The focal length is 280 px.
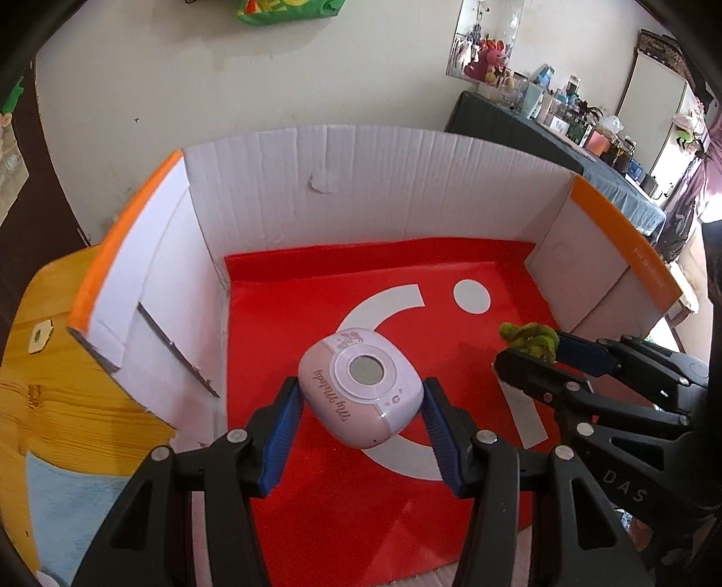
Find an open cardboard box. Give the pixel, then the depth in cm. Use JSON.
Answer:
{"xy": [316, 189], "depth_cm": 14.8}

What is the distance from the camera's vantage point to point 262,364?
157mm

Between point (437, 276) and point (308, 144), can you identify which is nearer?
point (308, 144)

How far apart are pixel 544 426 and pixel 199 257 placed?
9.51 inches

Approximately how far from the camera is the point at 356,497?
0.119 m

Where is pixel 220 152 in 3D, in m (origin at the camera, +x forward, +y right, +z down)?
(0.112, -0.073, -0.083)

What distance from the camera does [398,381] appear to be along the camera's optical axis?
4.10 inches

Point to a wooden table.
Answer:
[55, 406]

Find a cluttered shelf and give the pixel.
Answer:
(586, 127)

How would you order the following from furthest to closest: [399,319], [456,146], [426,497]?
[399,319]
[456,146]
[426,497]

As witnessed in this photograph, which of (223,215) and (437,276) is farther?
(437,276)

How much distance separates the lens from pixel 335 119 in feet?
2.911

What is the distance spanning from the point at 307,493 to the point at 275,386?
0.063 m

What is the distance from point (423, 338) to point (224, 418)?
134 millimetres

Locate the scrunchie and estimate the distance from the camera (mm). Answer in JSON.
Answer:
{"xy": [530, 341], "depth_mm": 134}

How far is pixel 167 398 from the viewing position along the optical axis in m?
0.089

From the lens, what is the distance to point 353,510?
115 mm

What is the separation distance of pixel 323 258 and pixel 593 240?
20.9 cm

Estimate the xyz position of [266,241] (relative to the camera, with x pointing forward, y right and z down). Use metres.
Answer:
(0.166, -0.061, -0.046)

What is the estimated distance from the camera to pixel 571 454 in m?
0.058

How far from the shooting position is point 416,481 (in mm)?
125
